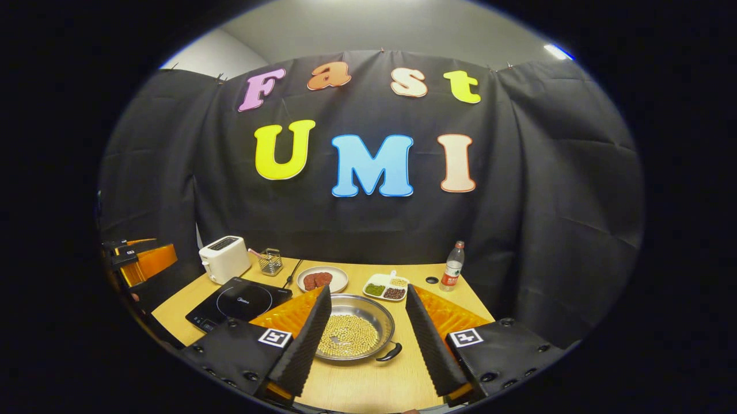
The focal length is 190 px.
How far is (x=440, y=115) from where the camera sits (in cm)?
70.2

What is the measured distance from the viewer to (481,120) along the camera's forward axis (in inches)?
26.94

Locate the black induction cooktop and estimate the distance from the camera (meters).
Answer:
(239,305), 0.385 meters

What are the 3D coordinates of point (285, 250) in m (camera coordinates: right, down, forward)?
(-0.439, 0.228, 0.864)

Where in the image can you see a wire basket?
[269,261]

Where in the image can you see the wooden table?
(357, 385)

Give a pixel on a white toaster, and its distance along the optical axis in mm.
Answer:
(224, 259), 533 mm

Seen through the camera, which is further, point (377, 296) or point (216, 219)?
point (216, 219)

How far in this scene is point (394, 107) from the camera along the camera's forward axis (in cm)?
70.4

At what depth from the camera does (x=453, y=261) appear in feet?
1.934

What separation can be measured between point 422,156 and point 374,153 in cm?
21.2

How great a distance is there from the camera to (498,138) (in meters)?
0.684

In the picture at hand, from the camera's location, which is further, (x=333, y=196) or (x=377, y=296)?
(x=333, y=196)

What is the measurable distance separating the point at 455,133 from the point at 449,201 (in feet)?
1.192

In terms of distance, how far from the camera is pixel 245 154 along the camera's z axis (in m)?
0.762

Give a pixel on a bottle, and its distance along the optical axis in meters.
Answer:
(453, 267), 0.588 meters

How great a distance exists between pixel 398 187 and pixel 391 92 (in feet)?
1.687

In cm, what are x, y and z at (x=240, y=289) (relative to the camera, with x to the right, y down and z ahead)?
(-44.4, 30.3, 46.3)

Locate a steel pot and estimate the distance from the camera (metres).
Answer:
(354,333), 0.408 metres

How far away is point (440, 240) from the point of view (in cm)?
83.2

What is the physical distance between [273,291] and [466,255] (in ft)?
2.872

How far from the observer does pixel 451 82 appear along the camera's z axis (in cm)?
65.1

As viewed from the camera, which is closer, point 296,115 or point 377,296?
point 377,296
